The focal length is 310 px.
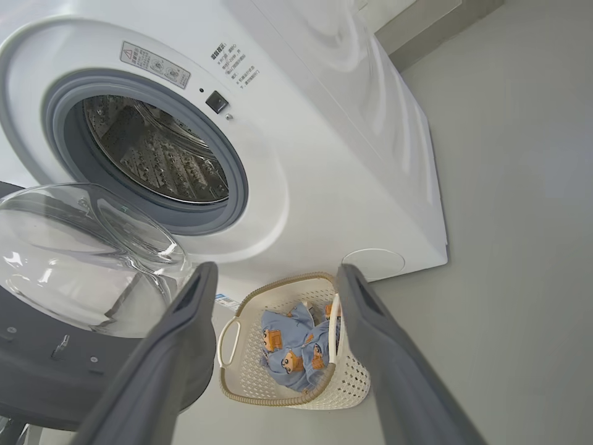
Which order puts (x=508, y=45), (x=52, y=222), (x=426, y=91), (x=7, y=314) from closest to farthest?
(x=7, y=314) → (x=52, y=222) → (x=508, y=45) → (x=426, y=91)

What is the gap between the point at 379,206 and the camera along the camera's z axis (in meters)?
0.426

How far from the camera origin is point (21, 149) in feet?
1.549

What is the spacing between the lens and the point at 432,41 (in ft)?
2.951

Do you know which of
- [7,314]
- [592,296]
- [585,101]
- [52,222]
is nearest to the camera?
[7,314]

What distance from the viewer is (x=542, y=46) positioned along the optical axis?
0.669 meters

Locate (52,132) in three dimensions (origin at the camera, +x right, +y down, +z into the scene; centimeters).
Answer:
(-37.5, -13.9, 42.6)

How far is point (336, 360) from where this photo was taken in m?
0.434

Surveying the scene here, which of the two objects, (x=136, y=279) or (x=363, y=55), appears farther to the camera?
(x=363, y=55)

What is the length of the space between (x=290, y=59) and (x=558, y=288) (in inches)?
17.61

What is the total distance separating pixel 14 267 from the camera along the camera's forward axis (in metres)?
0.263

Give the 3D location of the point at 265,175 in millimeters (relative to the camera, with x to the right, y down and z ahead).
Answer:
(-45, -67, 429)

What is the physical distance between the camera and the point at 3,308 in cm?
23.4

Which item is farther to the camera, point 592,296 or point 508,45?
point 508,45

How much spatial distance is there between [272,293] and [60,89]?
0.502 m

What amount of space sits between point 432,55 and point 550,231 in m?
0.692

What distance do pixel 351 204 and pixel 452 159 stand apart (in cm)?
36.2

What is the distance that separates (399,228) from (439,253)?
0.092m

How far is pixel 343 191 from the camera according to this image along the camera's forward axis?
16.31 inches

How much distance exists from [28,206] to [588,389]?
2.127ft

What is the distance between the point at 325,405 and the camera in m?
0.458

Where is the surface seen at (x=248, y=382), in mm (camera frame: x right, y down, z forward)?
(-95, 318, 598)

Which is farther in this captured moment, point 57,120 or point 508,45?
point 508,45
